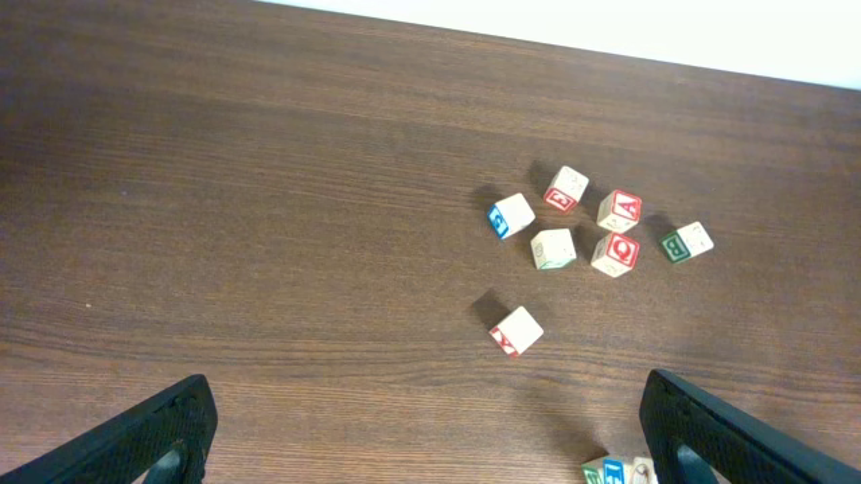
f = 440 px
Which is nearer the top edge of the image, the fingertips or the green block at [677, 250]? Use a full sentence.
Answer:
The green block at [677, 250] is closer to the top edge than the fingertips.
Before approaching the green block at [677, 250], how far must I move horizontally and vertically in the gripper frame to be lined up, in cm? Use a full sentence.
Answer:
To line the gripper up with the green block at [677, 250] in its own frame, it should move 25.7 centimetres to the right and 13.5 centimetres down.
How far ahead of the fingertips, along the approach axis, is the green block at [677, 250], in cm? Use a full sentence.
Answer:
Counting only the direction the gripper points, the green block at [677, 250] is ahead of the jaw tips by 33.4 centimetres.
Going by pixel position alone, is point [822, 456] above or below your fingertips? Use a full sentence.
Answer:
Point [822, 456] appears below the fingertips in the camera image.
